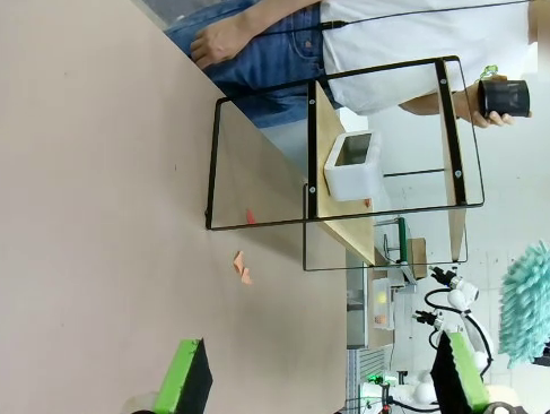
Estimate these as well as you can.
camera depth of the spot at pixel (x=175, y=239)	48.8 centimetres
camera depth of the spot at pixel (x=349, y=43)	73.4 centimetres
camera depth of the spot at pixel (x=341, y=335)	115.0 centimetres
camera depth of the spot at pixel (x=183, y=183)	51.8 centimetres
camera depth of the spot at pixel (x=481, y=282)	322.3 centimetres
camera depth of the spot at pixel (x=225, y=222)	60.7 centimetres
